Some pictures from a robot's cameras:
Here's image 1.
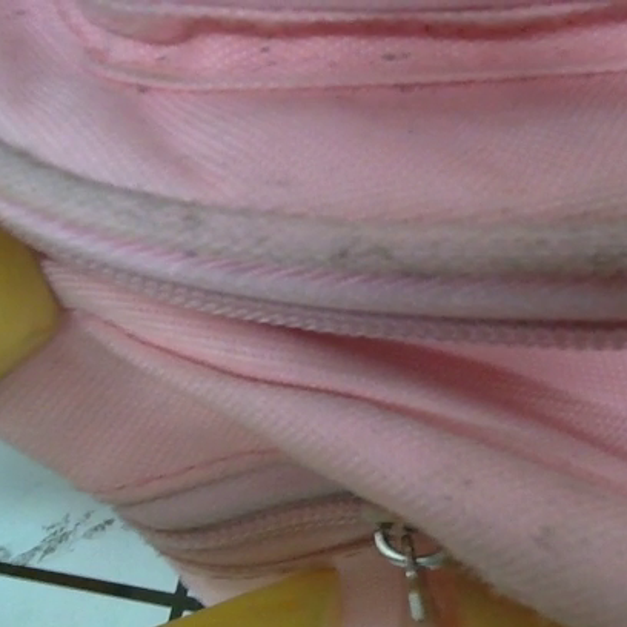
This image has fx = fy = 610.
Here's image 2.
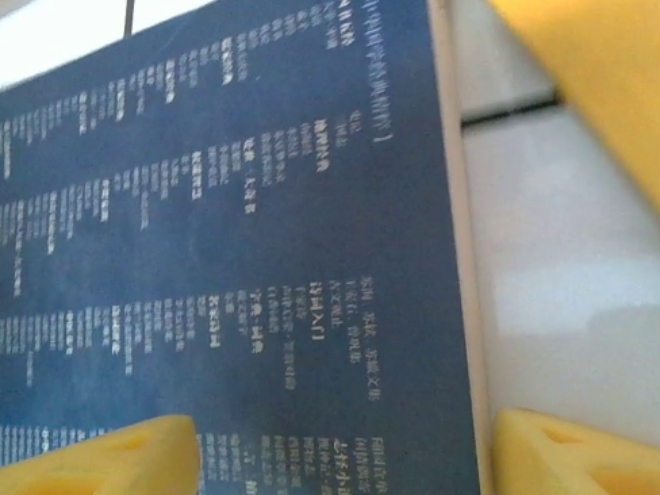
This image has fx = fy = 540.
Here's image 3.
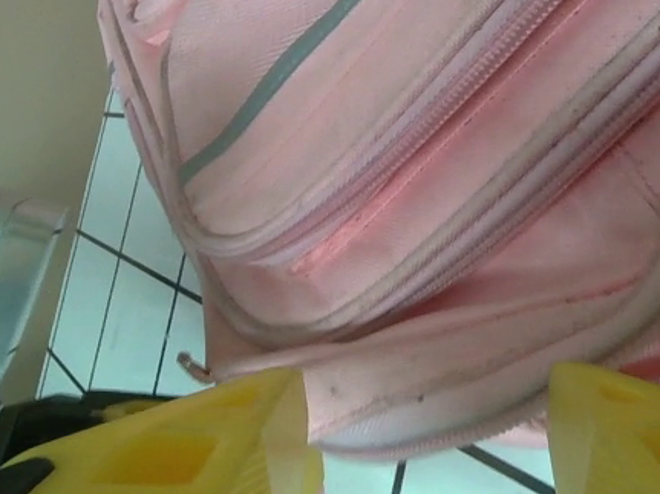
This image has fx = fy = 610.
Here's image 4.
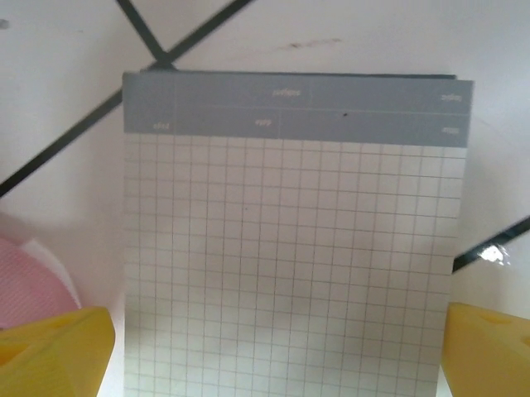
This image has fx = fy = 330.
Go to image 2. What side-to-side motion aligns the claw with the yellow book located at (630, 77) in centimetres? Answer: right by 4.7 cm
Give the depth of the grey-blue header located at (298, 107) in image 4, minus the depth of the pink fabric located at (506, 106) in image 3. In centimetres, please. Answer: -6.0 cm
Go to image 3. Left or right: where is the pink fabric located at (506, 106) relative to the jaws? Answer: right
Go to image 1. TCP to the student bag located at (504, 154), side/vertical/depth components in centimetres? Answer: right by 1.2 cm, then up by 6.4 cm, then forward by 0.3 cm
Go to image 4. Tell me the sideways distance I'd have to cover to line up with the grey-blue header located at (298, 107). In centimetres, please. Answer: right by 0.7 cm
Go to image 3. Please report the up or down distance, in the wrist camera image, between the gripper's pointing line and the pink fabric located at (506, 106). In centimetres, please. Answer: up by 2.0 cm
